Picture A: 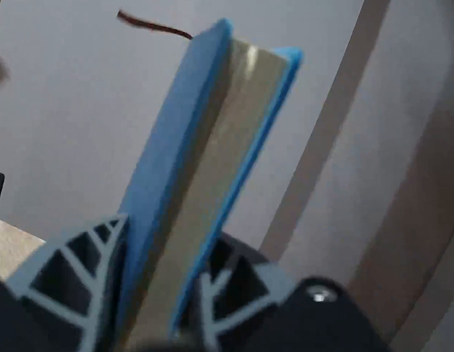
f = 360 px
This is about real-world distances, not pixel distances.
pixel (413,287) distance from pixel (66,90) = 1.65 metres
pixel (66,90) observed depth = 1.27 metres
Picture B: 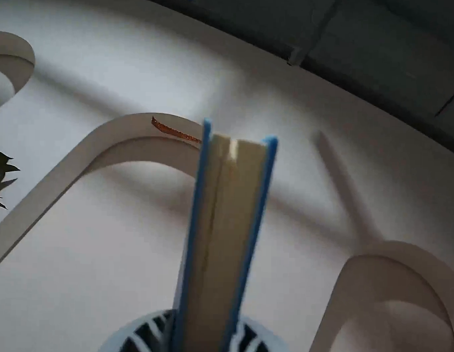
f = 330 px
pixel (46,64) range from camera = 1.71 metres
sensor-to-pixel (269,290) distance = 1.23 metres
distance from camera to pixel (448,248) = 1.53 metres
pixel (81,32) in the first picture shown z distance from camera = 1.22 metres
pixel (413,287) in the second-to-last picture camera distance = 1.57 metres
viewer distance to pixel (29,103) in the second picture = 1.53 metres
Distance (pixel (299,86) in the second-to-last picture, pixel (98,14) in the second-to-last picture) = 0.78 metres
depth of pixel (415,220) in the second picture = 1.58 metres
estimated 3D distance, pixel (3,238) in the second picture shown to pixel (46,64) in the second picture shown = 1.01 metres
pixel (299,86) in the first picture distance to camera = 1.14 metres
